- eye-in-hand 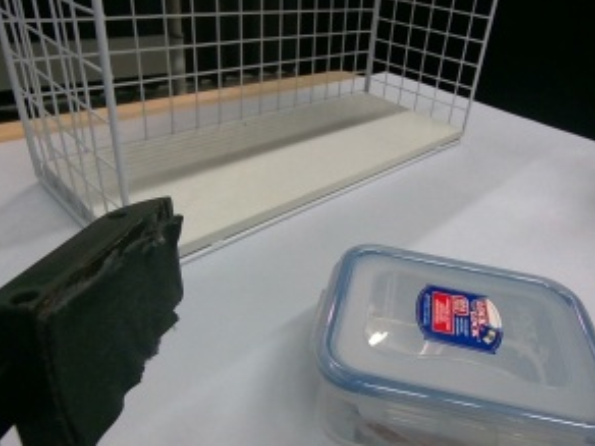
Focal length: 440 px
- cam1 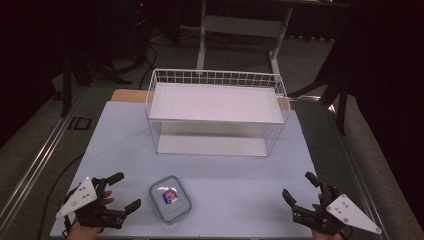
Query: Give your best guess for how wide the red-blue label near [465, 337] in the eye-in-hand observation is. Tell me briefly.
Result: Looks like 3.7 cm.
